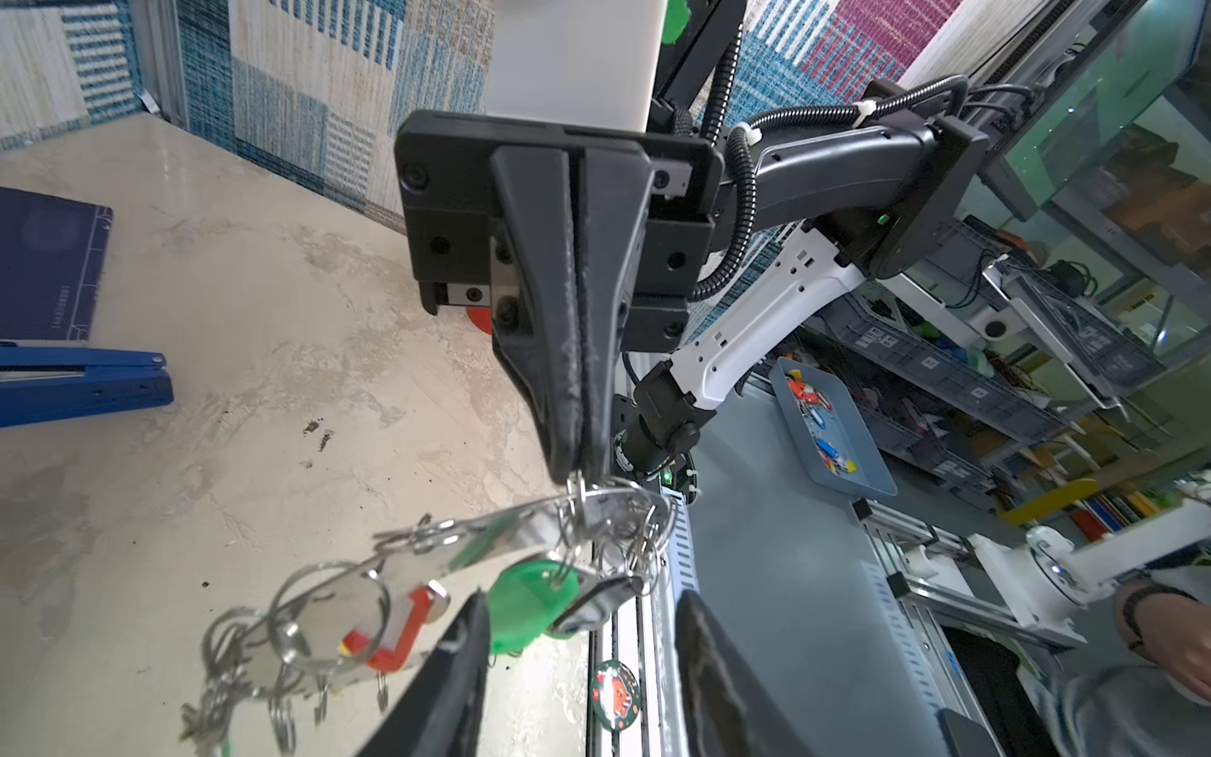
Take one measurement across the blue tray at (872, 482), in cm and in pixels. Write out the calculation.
Physical span ≈ 28.9 cm
Opposite edges: (792, 360), (859, 495)
Span in the image = √((859 - 792)² + (495 - 360)²) = 151 px
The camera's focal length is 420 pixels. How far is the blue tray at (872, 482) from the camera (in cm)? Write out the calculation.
Distance = focal length · physical span / span in the image = 420 · 28.9 / 151 = 80.4 cm
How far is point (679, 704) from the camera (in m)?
0.40
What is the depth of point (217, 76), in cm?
61.2
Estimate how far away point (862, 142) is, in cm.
28.8
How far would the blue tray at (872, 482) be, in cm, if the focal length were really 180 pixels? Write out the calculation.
Distance = focal length · physical span / span in the image = 180 · 28.9 / 151 = 34.5 cm
